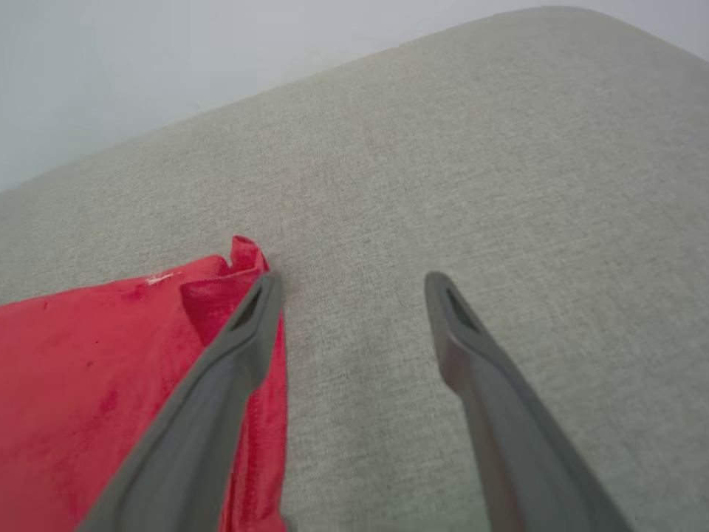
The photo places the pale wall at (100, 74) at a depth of 467 mm.
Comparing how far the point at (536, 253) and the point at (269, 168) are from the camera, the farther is the point at (269, 168).
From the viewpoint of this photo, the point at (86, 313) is 197 mm away.
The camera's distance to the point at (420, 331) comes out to 157 mm.
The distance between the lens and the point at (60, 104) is 484 mm.
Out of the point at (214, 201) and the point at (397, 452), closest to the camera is the point at (397, 452).
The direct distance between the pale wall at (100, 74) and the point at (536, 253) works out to 580 mm.
